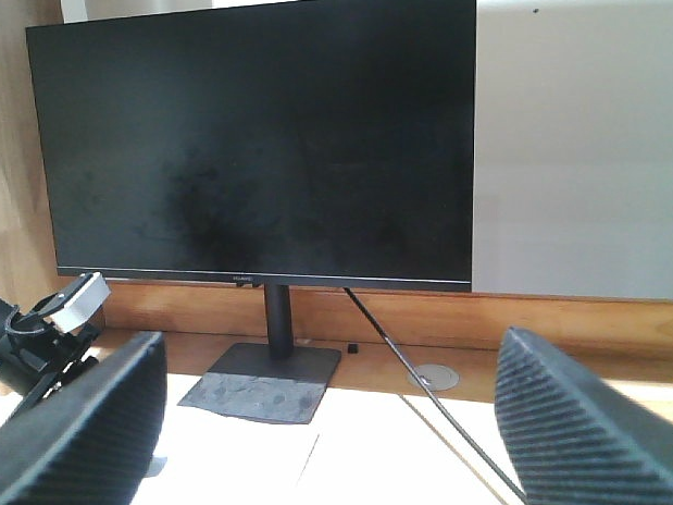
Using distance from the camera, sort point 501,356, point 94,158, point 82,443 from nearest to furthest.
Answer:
point 82,443
point 501,356
point 94,158

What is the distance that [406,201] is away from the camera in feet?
1.948

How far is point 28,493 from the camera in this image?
67 millimetres

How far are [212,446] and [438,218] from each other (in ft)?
1.182

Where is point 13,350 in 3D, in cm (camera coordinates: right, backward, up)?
(-29.1, -48.4, -8.9)

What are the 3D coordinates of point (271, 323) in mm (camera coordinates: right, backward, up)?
(-95, -778, -103)

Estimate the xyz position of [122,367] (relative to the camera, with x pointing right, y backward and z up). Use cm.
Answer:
(-3.8, -9.6, -2.1)

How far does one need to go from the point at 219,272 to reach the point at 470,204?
31.7 centimetres

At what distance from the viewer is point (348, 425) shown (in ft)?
2.107

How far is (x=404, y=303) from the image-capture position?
2.687ft

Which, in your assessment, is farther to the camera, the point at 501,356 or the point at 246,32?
the point at 246,32

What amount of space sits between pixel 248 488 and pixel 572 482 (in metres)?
0.508

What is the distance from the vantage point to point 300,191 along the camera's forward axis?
61.9cm

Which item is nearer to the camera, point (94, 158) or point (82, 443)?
point (82, 443)

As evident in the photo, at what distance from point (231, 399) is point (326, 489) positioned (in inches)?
7.96

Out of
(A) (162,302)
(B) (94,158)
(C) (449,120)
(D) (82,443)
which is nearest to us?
(D) (82,443)

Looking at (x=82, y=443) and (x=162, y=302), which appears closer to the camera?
(x=82, y=443)

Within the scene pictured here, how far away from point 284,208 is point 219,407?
0.266 meters

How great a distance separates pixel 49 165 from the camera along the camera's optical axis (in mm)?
689

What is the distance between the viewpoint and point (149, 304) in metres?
0.910

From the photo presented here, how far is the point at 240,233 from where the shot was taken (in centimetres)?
65.1

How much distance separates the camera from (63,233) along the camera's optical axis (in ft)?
2.329

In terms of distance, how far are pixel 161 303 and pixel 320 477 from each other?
1.535ft
